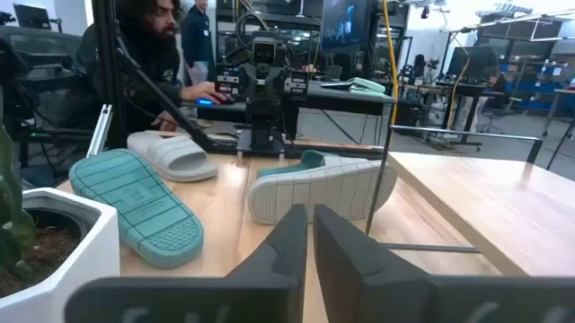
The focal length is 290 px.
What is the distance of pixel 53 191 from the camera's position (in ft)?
0.717

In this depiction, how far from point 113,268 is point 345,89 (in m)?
1.093

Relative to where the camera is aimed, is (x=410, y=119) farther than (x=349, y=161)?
Yes

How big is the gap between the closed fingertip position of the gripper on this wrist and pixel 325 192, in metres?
0.350

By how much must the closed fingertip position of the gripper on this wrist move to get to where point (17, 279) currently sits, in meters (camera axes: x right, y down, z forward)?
(-0.157, 0.045, 0.048)

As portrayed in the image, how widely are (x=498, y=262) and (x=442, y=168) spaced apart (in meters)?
0.168

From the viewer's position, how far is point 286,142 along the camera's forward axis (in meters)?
0.861

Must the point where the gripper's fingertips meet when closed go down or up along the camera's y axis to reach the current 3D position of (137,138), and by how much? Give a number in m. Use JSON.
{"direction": "up", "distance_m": 0.078}

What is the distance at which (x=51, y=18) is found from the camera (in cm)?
391.4

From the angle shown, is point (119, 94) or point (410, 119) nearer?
point (119, 94)

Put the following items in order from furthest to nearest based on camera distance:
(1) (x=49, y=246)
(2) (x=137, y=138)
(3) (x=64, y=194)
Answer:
(2) (x=137, y=138), (3) (x=64, y=194), (1) (x=49, y=246)

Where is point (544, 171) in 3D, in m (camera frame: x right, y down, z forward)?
(0.323, 0.010, 0.357)

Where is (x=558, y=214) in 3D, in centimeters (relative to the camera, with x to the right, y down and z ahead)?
(23.0, 4.3, 24.3)

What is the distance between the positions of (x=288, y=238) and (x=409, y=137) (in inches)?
215.74

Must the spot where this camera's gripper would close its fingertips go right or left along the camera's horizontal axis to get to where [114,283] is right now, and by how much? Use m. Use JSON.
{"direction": "left", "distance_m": 0.030}

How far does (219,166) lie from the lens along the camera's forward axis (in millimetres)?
682

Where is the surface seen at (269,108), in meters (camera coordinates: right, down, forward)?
(-0.037, -0.137, 0.717)

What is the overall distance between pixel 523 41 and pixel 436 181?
19.530 feet

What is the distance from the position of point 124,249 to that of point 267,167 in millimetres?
384

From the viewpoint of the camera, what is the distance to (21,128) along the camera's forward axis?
2.369ft

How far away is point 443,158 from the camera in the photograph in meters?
0.376

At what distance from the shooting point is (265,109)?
28.30 inches

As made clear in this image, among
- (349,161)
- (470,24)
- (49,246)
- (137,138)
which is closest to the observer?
(49,246)

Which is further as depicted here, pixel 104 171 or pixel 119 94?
pixel 119 94

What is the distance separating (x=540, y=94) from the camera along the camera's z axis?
184.33 inches

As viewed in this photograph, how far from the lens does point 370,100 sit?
104.3cm

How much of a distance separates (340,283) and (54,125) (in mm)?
962
